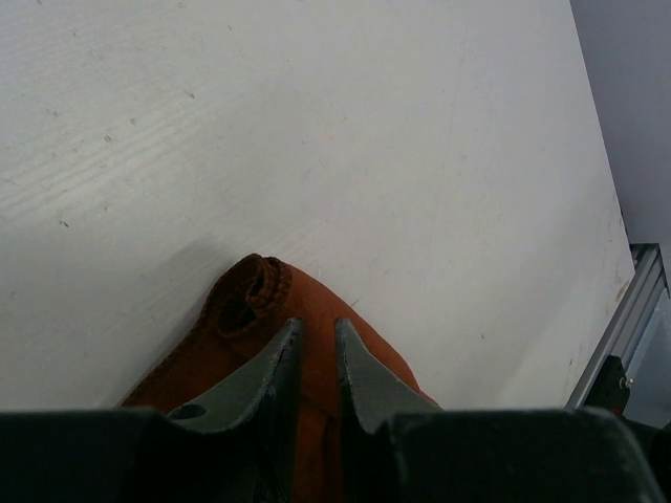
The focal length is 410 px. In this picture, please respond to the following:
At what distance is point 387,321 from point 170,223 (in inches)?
5.93

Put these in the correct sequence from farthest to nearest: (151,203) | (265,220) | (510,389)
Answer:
(510,389)
(265,220)
(151,203)

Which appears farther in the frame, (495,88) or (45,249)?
(495,88)

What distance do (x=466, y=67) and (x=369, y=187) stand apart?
142mm

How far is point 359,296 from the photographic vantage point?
25.9cm

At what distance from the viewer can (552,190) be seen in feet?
1.321

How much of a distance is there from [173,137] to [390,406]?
16.7 cm

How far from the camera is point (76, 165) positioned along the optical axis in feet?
0.549

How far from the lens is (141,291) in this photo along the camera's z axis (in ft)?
0.601

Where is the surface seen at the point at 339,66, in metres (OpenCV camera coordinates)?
(-0.002, -0.114, 0.245)

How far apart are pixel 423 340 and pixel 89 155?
23.1 centimetres

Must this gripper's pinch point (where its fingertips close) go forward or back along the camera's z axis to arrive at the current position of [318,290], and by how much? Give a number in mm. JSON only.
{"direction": "forward", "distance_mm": 66}

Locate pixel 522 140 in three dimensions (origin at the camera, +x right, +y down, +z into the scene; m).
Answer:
(0.164, -0.103, 0.368)

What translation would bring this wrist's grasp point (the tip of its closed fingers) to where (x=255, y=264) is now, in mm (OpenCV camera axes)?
(-34, -20, 50)

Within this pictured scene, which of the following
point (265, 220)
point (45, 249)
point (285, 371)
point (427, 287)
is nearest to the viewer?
point (285, 371)

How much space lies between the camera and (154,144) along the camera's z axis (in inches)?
7.28

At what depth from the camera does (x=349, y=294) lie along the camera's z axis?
254 mm

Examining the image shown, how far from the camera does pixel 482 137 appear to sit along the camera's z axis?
0.333 meters

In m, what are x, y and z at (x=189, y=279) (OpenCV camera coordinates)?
(-0.073, 0.012, 0.196)

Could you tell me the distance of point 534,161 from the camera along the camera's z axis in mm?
382

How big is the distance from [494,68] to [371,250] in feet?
0.668

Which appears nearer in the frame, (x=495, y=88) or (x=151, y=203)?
(x=151, y=203)

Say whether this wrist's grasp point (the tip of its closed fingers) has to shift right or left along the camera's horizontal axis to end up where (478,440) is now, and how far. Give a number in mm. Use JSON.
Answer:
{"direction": "right", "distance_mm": 19}

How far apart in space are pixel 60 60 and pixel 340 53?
146mm

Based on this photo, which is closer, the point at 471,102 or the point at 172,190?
the point at 172,190

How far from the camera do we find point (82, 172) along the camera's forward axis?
0.553 feet

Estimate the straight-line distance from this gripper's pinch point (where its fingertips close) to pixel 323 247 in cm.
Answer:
9.8
